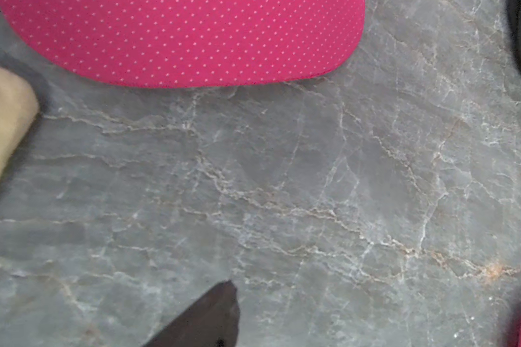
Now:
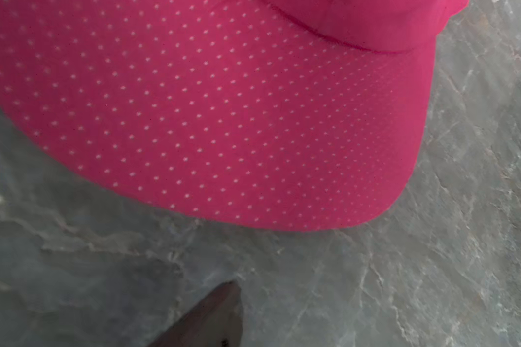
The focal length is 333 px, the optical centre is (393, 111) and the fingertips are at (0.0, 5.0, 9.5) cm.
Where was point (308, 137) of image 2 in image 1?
[241, 17]
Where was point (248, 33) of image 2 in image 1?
out of view
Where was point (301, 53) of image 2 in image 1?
out of view
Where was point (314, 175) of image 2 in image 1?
[256, 43]
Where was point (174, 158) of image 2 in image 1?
[150, 54]
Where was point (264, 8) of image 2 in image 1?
out of view
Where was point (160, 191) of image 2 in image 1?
[150, 76]
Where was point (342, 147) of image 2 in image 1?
[275, 19]
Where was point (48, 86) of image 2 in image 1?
[59, 34]
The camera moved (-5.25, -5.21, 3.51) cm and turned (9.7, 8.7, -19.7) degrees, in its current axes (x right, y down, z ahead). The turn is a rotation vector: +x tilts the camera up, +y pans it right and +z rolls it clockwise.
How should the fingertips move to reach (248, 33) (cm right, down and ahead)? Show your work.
In image 1: out of view, so can't triangulate
Estimated depth ≈ 11.8 cm
Right of the camera ≈ -5.1 cm
Down from the camera ≈ -2.6 cm
From the fingertips = (right, down, depth) - fingertips = (-5.1, -2.6, 11.8) - (0.0, 5.0, 9.5) = (-5.1, -7.6, 2.3) cm
Between the fingers? no
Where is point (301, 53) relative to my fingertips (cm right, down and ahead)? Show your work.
In image 1: out of view, so can't triangulate
Estimated depth ≈ 12.8 cm
Right of the camera = (x - centre x) · depth / focal length = (301 - 393) · 12.8 / 333 = -3.5 cm
Down from the camera = (y - centre y) · depth / focal length = (53 - 111) · 12.8 / 333 = -2.2 cm
From the fingertips = (right, down, depth) - fingertips = (-3.5, -2.2, 12.8) - (0.0, 5.0, 9.5) = (-3.5, -7.2, 3.3) cm
Between the fingers? no
